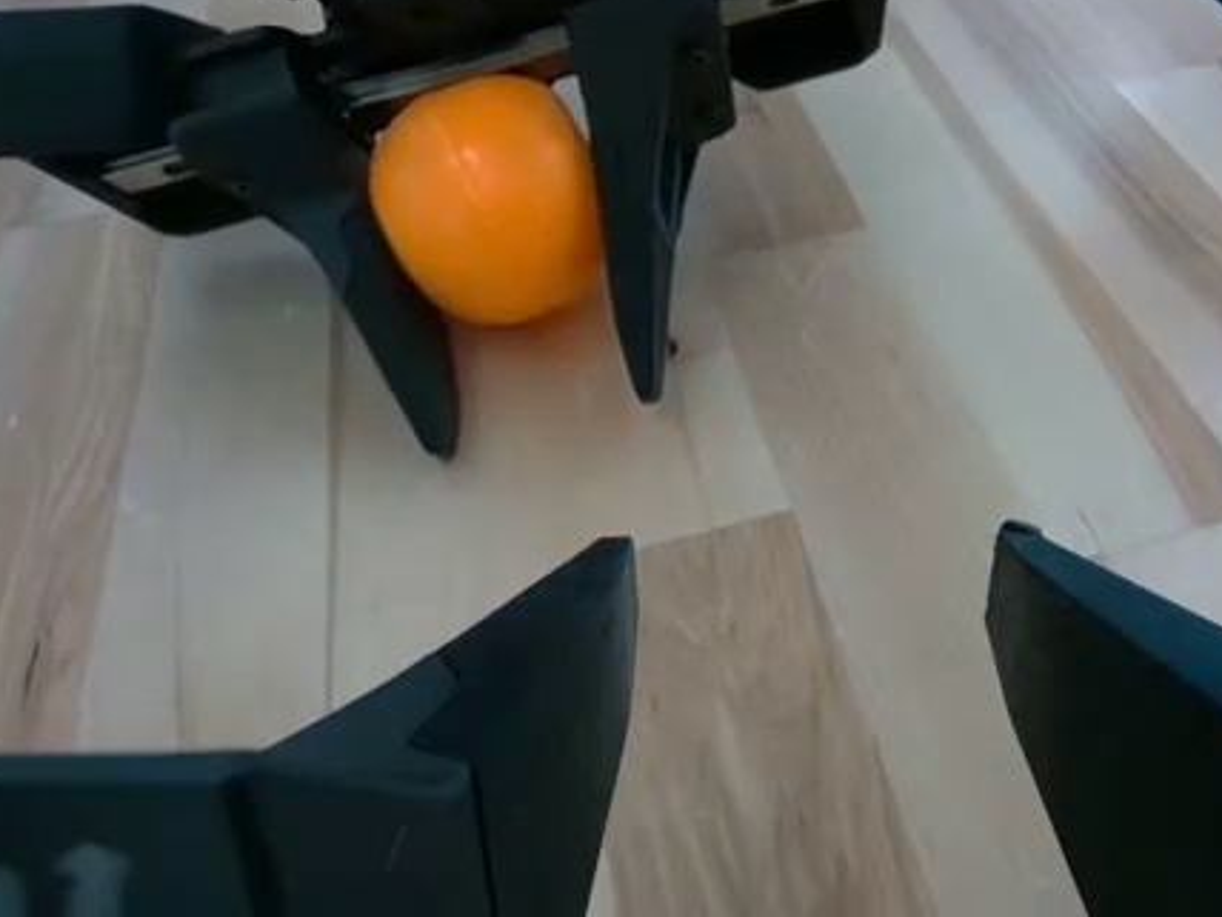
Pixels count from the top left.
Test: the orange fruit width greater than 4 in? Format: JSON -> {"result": false}
